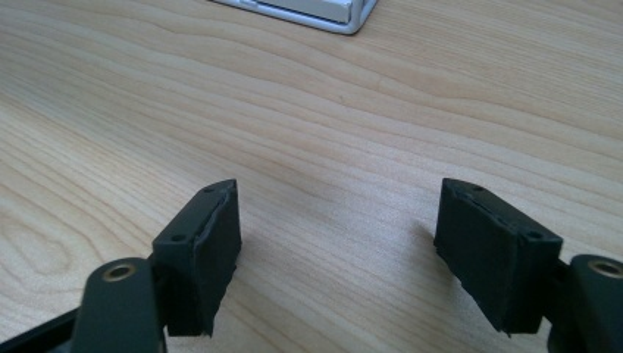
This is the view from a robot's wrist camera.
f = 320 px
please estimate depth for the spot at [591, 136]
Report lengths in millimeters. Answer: 126 mm
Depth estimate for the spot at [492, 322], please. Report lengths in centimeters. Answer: 6.6 cm
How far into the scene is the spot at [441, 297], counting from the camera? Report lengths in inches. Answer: 3.7 in
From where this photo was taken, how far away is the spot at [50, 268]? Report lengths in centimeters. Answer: 9.9 cm
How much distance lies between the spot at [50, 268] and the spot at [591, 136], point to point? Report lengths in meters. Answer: 0.200 m
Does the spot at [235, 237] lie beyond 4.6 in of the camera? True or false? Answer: false
